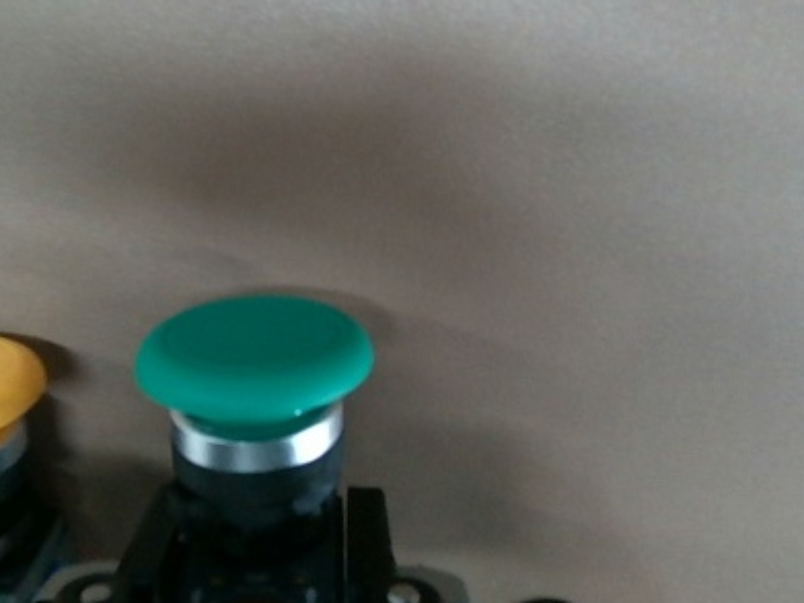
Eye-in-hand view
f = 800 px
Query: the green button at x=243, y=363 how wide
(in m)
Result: ~0.039 m
